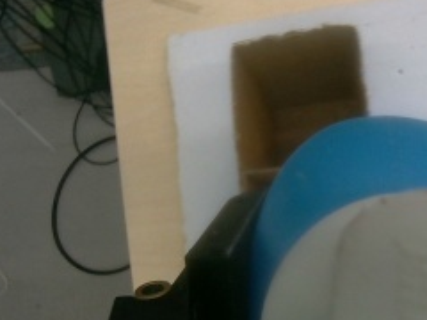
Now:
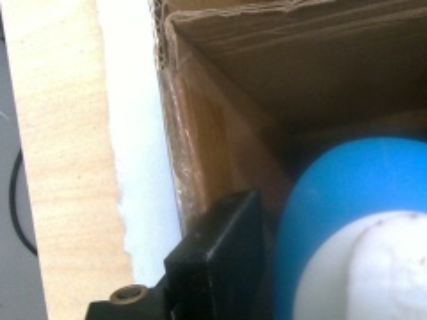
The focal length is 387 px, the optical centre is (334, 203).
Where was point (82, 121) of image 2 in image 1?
[161, 176]
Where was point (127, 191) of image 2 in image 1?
[188, 218]
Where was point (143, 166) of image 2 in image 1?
[198, 204]
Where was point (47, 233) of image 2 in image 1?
[137, 242]
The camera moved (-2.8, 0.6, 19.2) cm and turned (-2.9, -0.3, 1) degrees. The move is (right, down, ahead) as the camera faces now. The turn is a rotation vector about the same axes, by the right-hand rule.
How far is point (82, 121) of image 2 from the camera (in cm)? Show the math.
In image 1: (161, 176)
Lens distortion: small
Corrected for the turn = (161, 176) rotated by (2.9, 0.3, -1) degrees = (162, 159)
Disparity in x = 162 − 82 = 80 px
Pixels from centre = 162 − 334 = -172 px
Depth = (focal length × move right − pixels from centre × move ahead) ÷ disparity = (387 × (-2.8) − (-172) × 19.2) ÷ 80 = (-1083.6 − (-3302.4)) ÷ 80 = 2218.8 ÷ 80 = 27.7 cm
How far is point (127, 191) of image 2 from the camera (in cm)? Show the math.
In image 1: (188, 218)
Lens distortion: small
Corrected for the turn = (188, 218) rotated by (2.9, 0.3, -1) degrees = (191, 201)
Disparity in x = 191 − 127 = 64 px
Pixels from centre = 191 − 334 = -143 px
Depth = (focal length × move right − pixels from centre × move ahead) ÷ disparity = (387 × (-2.8) − (-143) × 19.2) ÷ 64 = (-1083.6 − (-2745.6)) ÷ 64 = 1662 ÷ 64 = 26.0 cm
